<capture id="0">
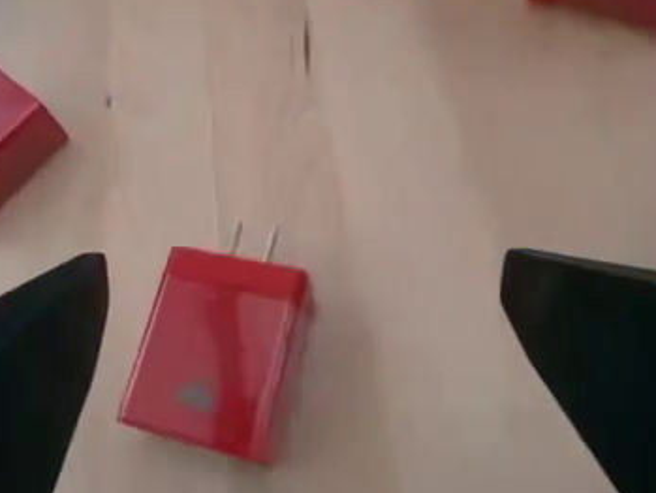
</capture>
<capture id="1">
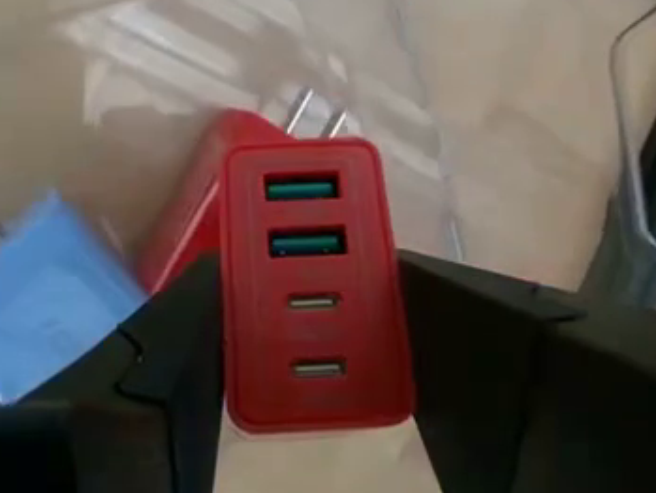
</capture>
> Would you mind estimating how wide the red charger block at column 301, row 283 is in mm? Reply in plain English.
Edge to edge, the red charger block at column 301, row 283 spans 27 mm.
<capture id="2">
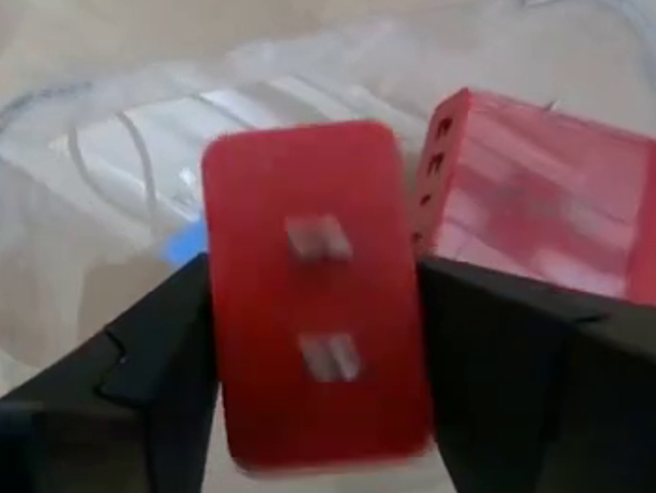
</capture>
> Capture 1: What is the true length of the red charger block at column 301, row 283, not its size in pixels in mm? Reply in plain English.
In the real world, the longest dimension of the red charger block at column 301, row 283 is about 44 mm.
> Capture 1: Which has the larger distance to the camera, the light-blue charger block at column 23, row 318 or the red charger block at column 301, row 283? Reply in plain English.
When the light-blue charger block at column 23, row 318 and the red charger block at column 301, row 283 are compared by camera distance, the farther is the light-blue charger block.
